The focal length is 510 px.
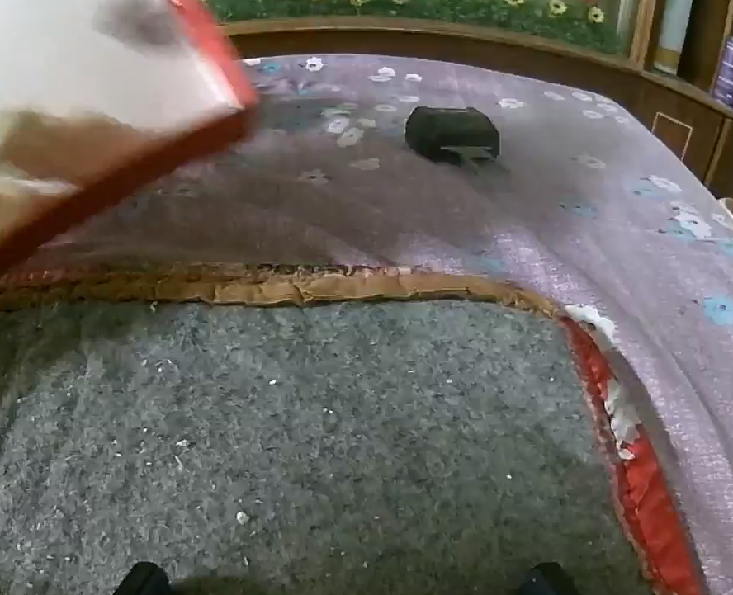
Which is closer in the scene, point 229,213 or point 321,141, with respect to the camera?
point 229,213

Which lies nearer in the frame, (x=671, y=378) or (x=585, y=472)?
(x=585, y=472)

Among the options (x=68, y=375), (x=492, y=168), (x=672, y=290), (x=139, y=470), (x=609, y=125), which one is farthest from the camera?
(x=609, y=125)

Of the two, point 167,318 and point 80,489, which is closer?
point 80,489

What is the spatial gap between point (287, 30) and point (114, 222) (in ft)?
3.340

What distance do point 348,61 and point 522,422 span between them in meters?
0.488

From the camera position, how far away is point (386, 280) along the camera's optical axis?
0.580 feet

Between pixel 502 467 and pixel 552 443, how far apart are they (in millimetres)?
18

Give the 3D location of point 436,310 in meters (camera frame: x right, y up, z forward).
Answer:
(0.023, -0.004, 0.168)

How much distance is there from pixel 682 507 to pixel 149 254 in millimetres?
216

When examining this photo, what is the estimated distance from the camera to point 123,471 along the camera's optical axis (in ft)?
0.402

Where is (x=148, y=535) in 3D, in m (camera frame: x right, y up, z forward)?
(-0.055, -0.057, 0.108)

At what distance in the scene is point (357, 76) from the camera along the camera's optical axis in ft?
1.584

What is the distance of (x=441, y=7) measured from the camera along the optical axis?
107.7 centimetres

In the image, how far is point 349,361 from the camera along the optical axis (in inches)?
6.12

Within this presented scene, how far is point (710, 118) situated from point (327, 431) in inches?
52.77

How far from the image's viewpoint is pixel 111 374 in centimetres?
15.0

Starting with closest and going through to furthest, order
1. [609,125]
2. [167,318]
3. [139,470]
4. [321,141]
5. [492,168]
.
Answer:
[139,470] → [167,318] → [492,168] → [321,141] → [609,125]

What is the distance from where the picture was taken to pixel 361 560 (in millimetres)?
106

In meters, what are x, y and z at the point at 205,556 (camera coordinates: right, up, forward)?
(-0.038, -0.060, 0.105)

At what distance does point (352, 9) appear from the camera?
1.081 m

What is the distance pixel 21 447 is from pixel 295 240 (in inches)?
5.17

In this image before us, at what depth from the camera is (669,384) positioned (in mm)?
160
